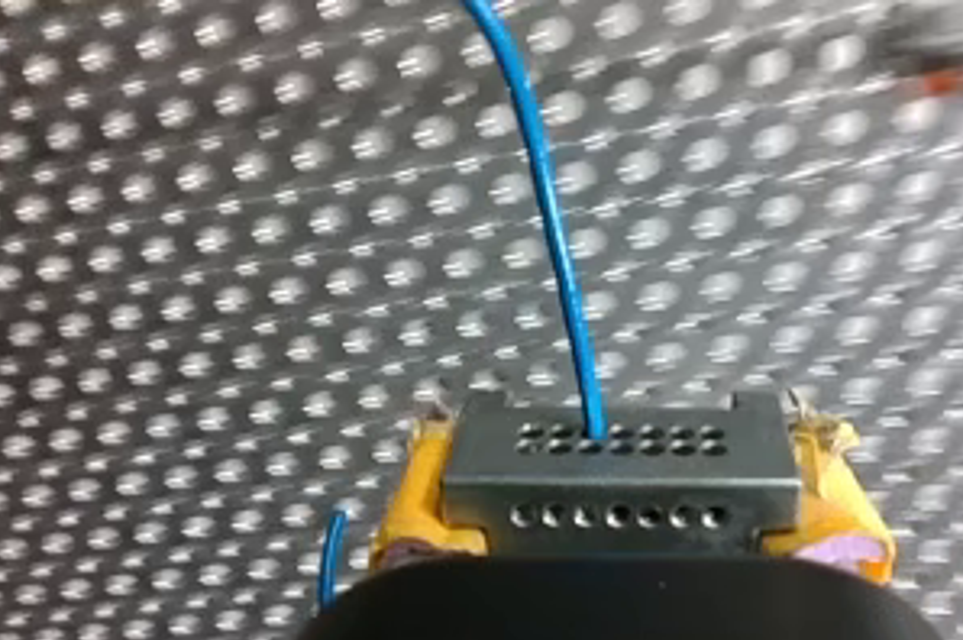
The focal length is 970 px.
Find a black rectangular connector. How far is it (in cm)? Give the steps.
Pixel: (683, 486)
Opposite edges: (443, 477), (796, 472)
Span in pixels = √((796 − 443)² + (477 − 472)²) = 353 px
Physical span ≈ 4.3 cm
Depth = focal length × physical span / span in pixels = 970 × 4.3 / 353 = 11.8 cm
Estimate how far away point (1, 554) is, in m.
0.376
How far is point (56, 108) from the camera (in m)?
0.308
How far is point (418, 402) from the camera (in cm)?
32.9
